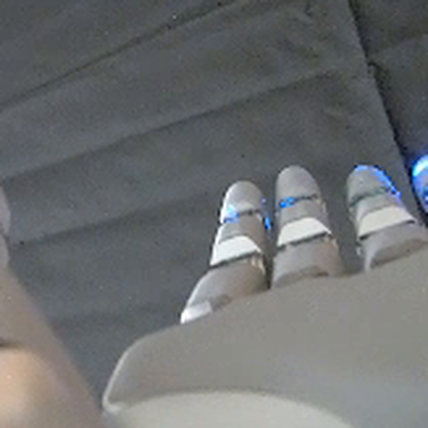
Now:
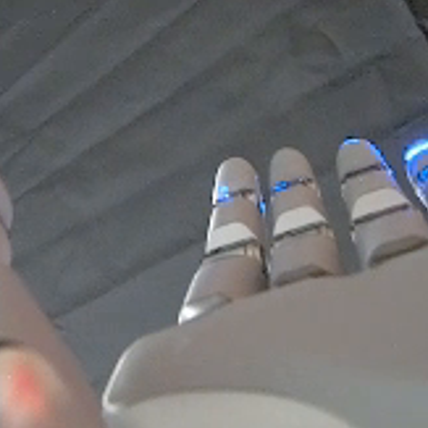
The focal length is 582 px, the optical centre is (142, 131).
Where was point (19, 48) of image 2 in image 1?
out of view
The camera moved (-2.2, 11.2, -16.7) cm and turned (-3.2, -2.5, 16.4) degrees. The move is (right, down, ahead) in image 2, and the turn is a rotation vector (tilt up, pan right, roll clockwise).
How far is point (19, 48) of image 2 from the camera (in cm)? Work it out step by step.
Same point in image 1: out of view, so can't triangulate
Depth ~ 99.7 cm
